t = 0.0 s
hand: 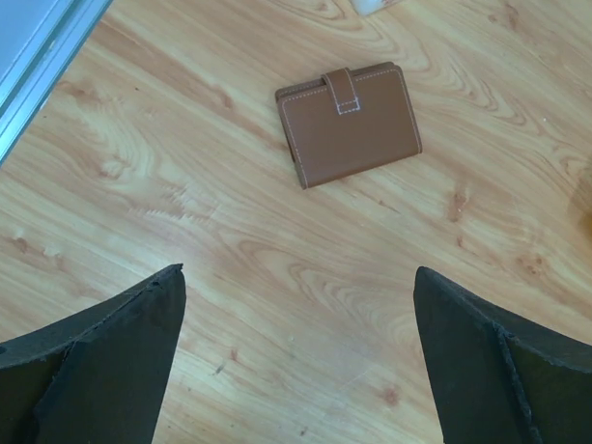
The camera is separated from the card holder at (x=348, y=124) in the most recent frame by 32.6 cm.
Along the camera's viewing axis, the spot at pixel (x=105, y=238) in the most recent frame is 31.2 cm out.
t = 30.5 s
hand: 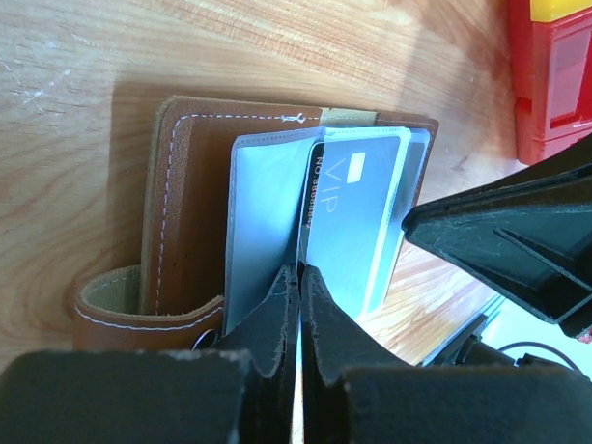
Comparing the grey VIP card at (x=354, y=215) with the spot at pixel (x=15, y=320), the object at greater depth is the grey VIP card at (x=354, y=215).
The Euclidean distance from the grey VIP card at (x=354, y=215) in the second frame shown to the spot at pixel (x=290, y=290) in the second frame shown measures 5.6 cm.
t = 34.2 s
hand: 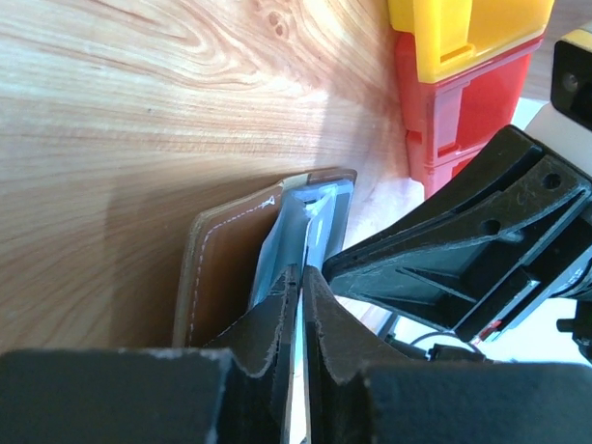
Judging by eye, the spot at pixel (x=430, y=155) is 32.3 cm from the camera.
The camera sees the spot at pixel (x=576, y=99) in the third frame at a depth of 19.7 cm.
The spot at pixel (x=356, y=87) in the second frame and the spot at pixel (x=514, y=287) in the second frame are 11.7 cm apart.
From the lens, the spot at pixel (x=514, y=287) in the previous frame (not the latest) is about 18.8 cm away.
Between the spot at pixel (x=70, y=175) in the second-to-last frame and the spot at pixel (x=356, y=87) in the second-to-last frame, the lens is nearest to the spot at pixel (x=70, y=175) in the second-to-last frame.
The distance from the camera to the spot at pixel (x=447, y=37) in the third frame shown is 20.1 cm.
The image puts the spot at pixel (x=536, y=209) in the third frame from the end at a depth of 36.5 cm.
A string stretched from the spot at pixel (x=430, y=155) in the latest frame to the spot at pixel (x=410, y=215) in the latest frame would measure 13.6 cm.
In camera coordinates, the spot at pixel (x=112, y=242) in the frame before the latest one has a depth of 9.8 cm.
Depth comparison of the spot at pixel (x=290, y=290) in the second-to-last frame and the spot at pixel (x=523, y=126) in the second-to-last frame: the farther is the spot at pixel (x=523, y=126) in the second-to-last frame.
